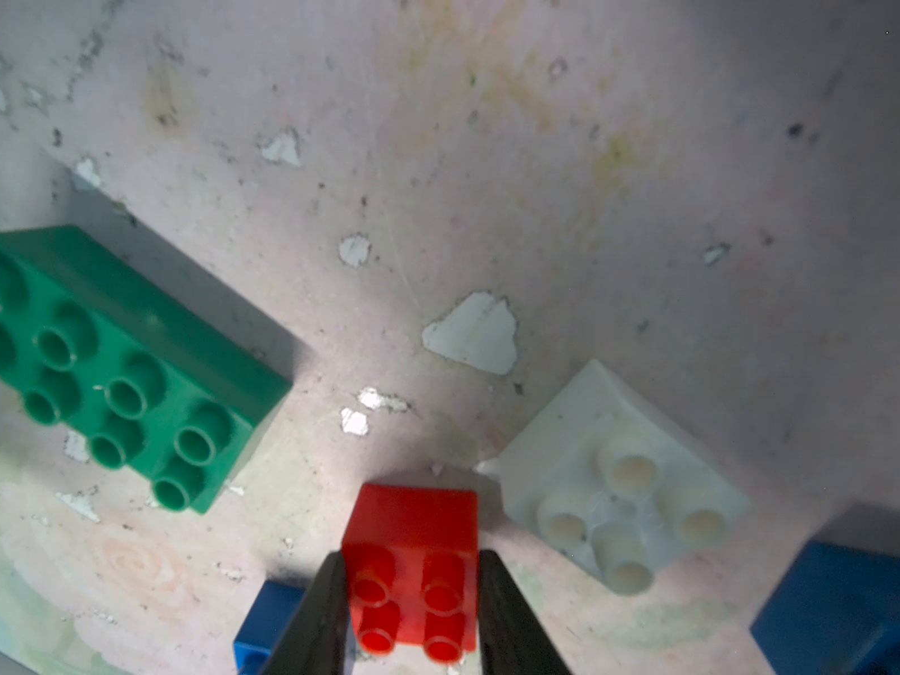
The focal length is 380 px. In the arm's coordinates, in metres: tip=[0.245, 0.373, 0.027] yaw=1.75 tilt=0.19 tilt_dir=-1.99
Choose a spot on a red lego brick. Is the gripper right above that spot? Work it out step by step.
Red lego brick: pixel (410, 530)
Spot straight below the gripper: (402, 563)
Gap right in the picture ≈ 0.003 m
Gap up in the picture ≈ 0.011 m
Picture right, in the arm's axes = (cos(yaw), sin(yaw)) = (cos(1.75), sin(1.75)) = (-0.178, 0.984)
Picture up, in the arm's axes = (-sin(yaw), cos(yaw)) = (-0.984, -0.178)
Move = gap right × picture right + gap up × picture up = 0.003 × (-0.178, 0.984) + 0.011 × (-0.984, -0.178) = (-0.011, 0.001) m
Goal = tip + move = (0.245, 0.373) + (-0.011, 0.001) = (0.234, 0.374) m
Distance to move = √((-0.011)² + 0.001²) = 0.011 m
Lined up (within 0.02 m)? 0.011 < 0.02, so yes
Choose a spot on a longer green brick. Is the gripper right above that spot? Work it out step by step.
Longer green brick: pixel (114, 364)
Spot straight below the gripper: (402, 563)
Gap right in the picture ≈ -0.060 m
Gap up in the picture ≈ 0.050 m
Picture right, in the arm's axes = (cos(yaw), sin(yaw)) = (cos(1.75), sin(1.75)) = (-0.178, 0.984)
Picture up, in the arm's axes = (-sin(yaw), cos(yaw)) = (-0.984, -0.178)
Move = gap right × picture right + gap up × picture up = -0.060 × (-0.178, 0.984) + 0.050 × (-0.984, -0.178) = (-0.039, -0.068) m
Goal = tip + move = (0.245, 0.373) + (-0.039, -0.068) = (0.206, 0.305) m
Distance to move = √((-0.039)² + (-0.068)²) = 0.078 m
Lined up (within 0.02 m)? 0.078 ≥ 0.02, so no
